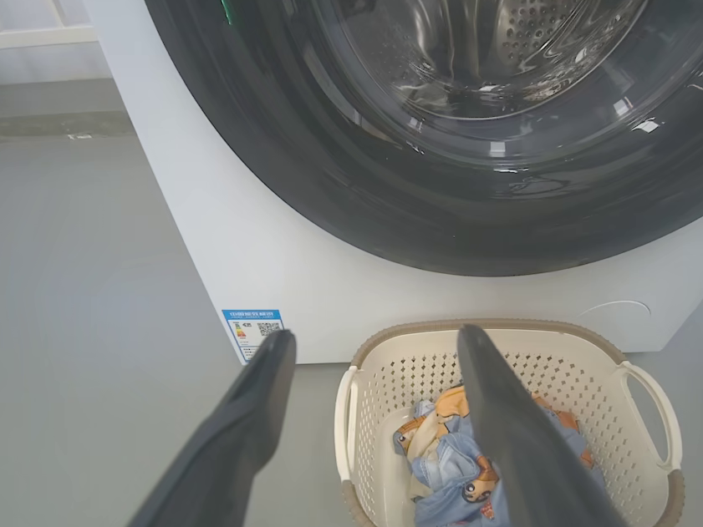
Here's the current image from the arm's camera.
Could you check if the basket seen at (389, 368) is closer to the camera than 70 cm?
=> Yes.
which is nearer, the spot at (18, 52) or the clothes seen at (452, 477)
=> The clothes seen at (452, 477).
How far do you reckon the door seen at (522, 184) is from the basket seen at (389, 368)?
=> 24.3 cm.
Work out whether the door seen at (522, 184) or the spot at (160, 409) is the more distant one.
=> The spot at (160, 409).
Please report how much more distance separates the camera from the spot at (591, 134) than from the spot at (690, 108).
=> 4.8 cm.
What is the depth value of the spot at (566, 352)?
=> 43.0 cm.
